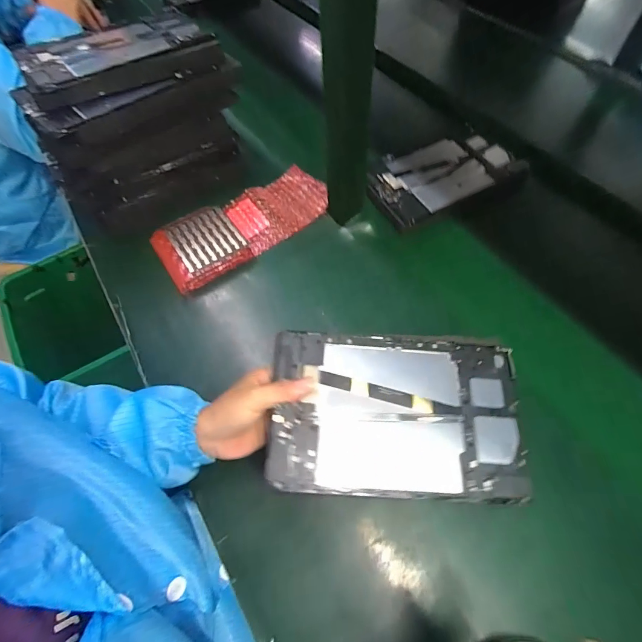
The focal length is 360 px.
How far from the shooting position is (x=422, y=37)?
94.0 centimetres

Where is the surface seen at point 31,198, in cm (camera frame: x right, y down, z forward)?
(-63.9, -27.0, 80.6)

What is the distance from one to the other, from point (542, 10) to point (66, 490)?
1241mm

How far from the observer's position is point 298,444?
333mm

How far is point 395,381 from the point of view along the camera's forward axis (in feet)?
1.183

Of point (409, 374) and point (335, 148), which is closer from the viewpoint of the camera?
point (409, 374)

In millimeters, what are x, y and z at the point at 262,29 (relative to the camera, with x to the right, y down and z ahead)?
(-149, -745, 934)

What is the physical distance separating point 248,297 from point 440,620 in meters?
0.410

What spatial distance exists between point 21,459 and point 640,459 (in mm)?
549

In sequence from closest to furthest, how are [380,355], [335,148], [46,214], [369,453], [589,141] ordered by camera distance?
[369,453] < [380,355] < [335,148] < [589,141] < [46,214]

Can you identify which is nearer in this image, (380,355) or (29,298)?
(380,355)

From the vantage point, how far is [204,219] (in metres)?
0.555

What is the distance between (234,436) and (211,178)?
424mm

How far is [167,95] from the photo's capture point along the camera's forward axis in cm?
47.6

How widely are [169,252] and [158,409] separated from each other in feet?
0.864

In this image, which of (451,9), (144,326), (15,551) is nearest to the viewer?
(15,551)

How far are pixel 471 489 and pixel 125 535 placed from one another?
0.993 feet

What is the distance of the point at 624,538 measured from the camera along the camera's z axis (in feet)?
1.120

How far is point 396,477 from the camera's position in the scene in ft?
1.064

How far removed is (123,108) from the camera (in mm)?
455

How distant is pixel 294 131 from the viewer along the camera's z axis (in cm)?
67.0

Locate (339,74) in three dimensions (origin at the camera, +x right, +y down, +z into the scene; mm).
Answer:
(28, -368, 544)
